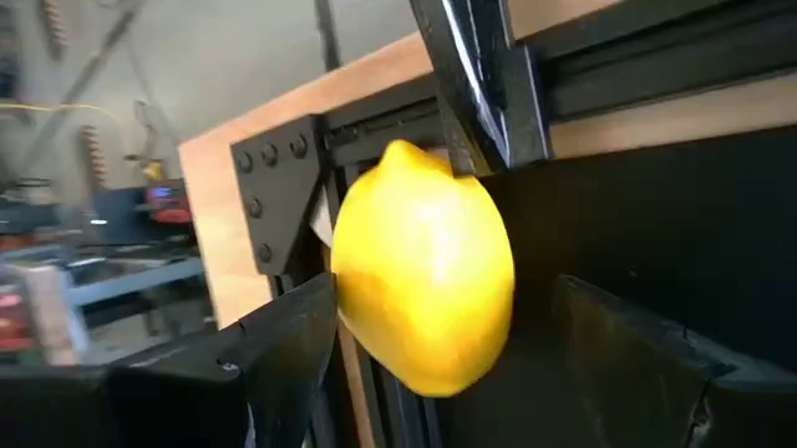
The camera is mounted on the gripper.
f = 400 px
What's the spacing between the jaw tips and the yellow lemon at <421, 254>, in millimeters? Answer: roughly 16 mm
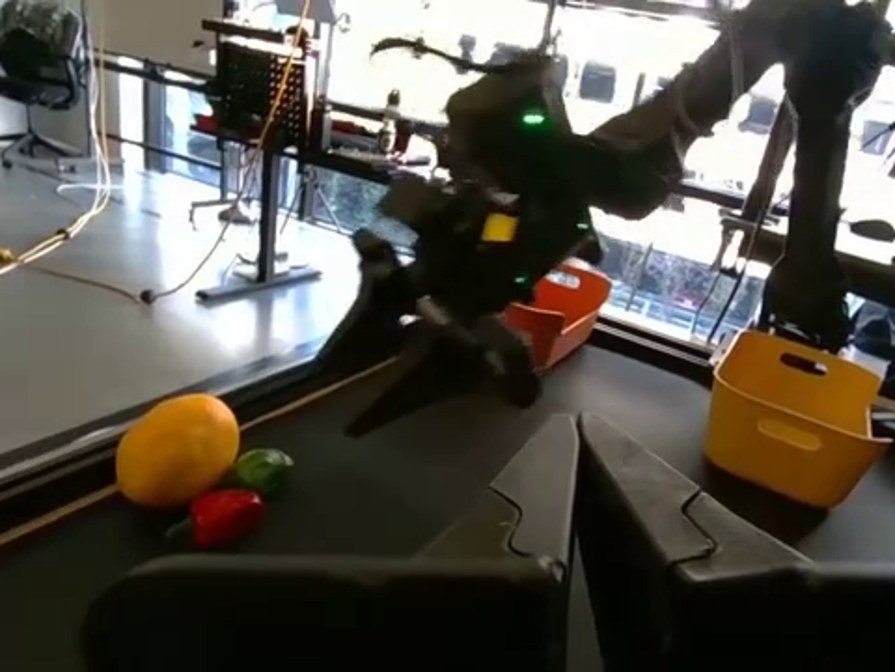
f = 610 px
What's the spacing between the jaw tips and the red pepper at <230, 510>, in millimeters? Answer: roughly 290 mm
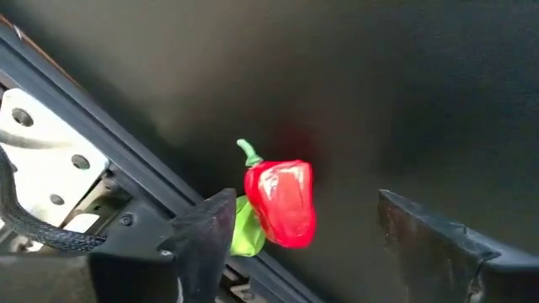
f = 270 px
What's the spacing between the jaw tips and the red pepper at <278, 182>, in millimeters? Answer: roughly 11 mm
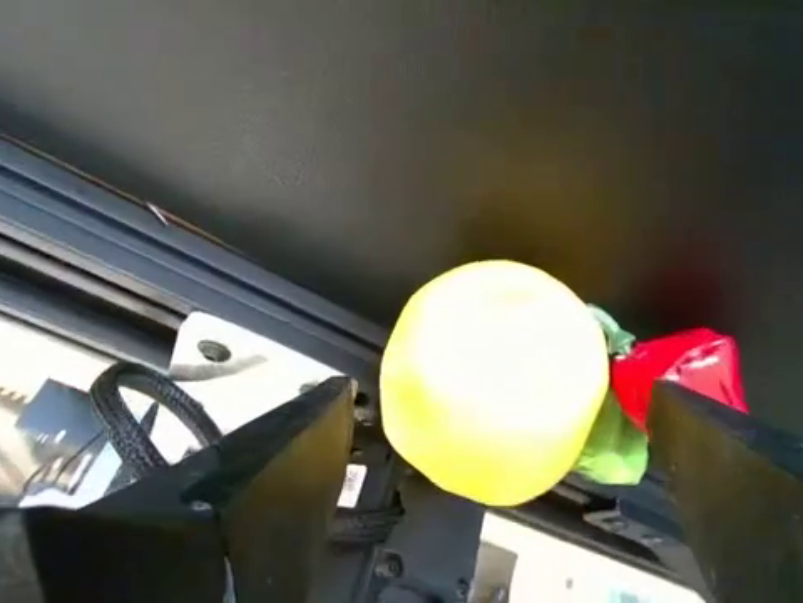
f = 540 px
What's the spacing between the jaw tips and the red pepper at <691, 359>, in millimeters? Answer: roughly 48 mm
